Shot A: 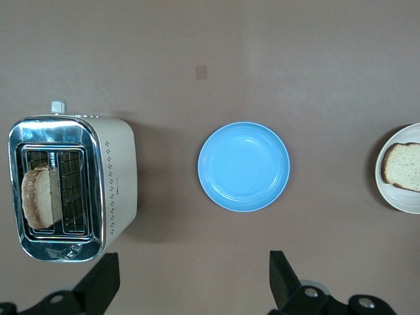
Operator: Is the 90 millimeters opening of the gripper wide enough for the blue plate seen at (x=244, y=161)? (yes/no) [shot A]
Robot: no
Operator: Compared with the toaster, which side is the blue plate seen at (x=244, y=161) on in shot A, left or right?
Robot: right
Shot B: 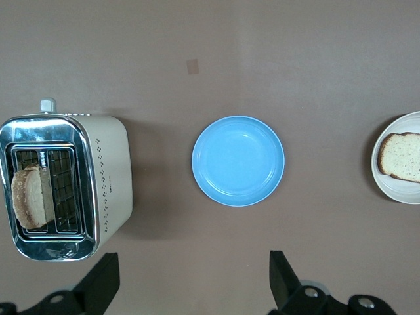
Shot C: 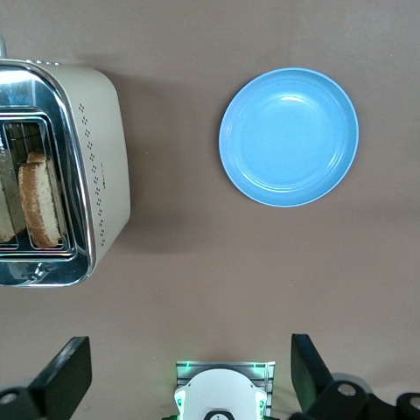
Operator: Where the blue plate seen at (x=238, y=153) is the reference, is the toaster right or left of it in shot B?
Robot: left
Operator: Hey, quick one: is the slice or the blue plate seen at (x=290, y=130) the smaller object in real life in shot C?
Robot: slice
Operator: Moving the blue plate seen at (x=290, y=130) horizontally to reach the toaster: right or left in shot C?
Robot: left
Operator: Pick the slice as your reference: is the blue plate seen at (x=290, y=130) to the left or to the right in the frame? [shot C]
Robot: right
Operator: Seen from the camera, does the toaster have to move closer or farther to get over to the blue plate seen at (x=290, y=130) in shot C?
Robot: farther
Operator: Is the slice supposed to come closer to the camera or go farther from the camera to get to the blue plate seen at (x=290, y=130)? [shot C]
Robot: farther
